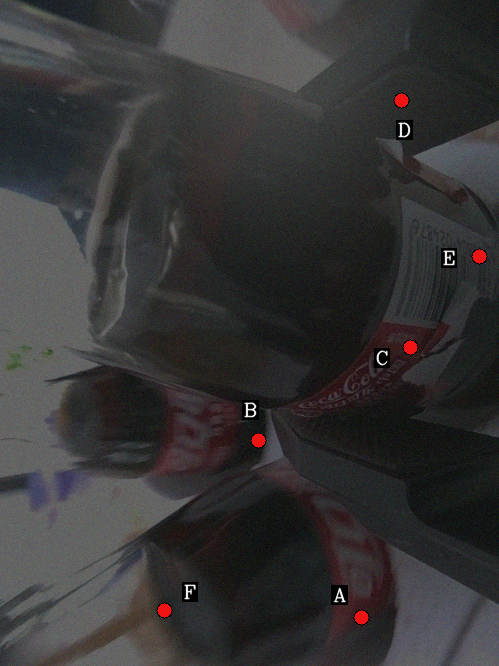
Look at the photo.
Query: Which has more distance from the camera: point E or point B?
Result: Point B
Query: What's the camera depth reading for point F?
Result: 91 mm
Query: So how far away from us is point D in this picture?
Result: 65 mm
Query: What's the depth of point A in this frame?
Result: 110 mm
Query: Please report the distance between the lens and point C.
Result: 64 mm
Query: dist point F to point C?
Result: 79 mm
